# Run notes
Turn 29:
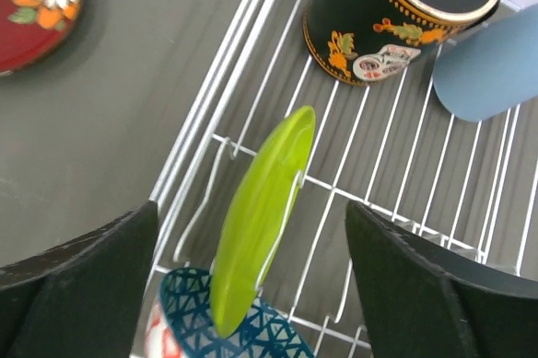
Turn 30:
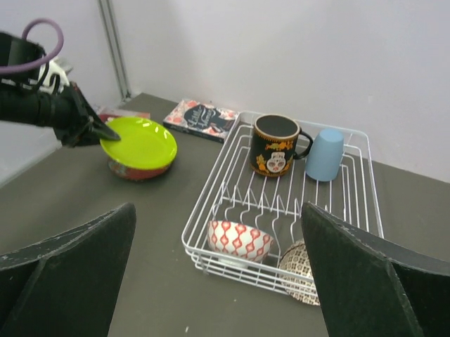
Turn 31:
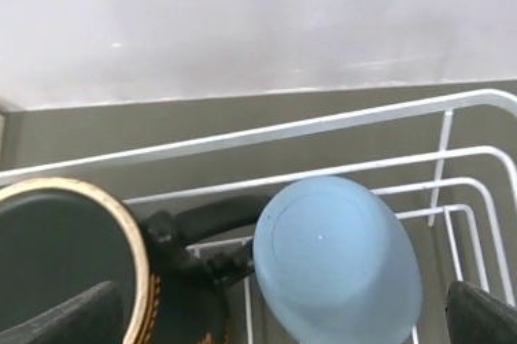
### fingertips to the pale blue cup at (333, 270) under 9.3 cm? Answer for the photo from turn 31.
Yes

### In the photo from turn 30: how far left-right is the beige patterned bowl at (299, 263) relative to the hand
Estimate: 11 cm right.

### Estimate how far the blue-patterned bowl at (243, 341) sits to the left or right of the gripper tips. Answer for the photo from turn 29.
I'd say 1 cm left.

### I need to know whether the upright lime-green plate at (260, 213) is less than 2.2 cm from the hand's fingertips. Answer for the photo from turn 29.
No

